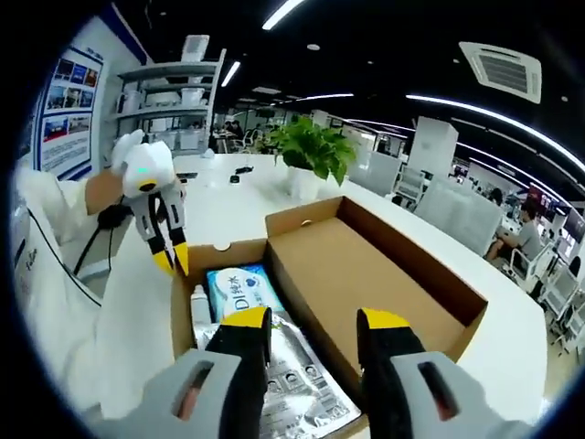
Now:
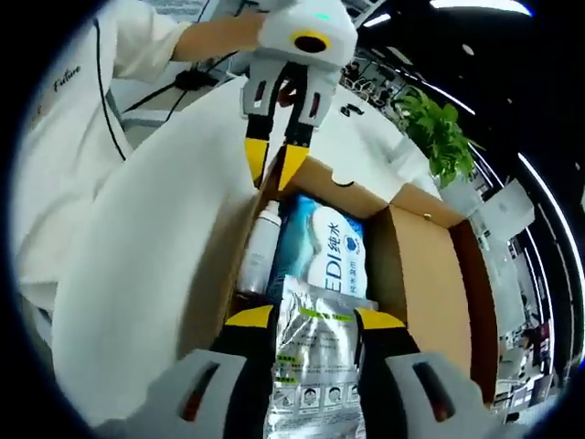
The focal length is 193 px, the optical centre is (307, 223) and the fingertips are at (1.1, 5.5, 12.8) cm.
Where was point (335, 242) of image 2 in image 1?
[237, 287]
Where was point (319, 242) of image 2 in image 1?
[224, 293]
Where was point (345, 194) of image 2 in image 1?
[232, 253]
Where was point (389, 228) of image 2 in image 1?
[274, 254]
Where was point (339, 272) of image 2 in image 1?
[246, 303]
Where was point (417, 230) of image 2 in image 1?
[301, 239]
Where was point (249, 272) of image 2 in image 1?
[198, 333]
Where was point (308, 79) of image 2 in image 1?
[163, 198]
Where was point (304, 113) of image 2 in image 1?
[172, 222]
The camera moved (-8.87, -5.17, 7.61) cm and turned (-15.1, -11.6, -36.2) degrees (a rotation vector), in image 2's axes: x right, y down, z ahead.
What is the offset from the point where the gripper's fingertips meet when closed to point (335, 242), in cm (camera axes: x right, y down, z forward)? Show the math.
Match in image 1: (237, 287)
Lens distortion: too large to triangulate
Estimated depth ~ 19.0 cm
Right of the camera = (x - centre x) * depth / focal length = (335 - 307) * 19.0 / 193 = 2.8 cm
Down from the camera = (y - centre y) * depth / focal length = (242 - 223) * 19.0 / 193 = 1.9 cm
Offset = (right, down, depth) - fingertips = (2.8, 1.9, 19.0) - (1.1, 5.5, 12.8) = (1.7, -3.6, 6.2) cm
Is that point where the fingertips would close? no
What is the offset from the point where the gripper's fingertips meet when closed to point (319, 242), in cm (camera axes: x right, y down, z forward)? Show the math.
Match in image 1: (224, 293)
Lens distortion: too large to triangulate
Estimated depth ~ 17.9 cm
Right of the camera = (x - centre x) * depth / focal length = (319 - 307) * 17.9 / 193 = 1.1 cm
Down from the camera = (y - centre y) * depth / focal length = (242 - 223) * 17.9 / 193 = 1.8 cm
Offset = (right, down, depth) - fingertips = (1.1, 1.8, 17.9) - (1.1, 5.5, 12.8) = (0.0, -3.7, 5.1) cm
Is that point where the fingertips would close? no
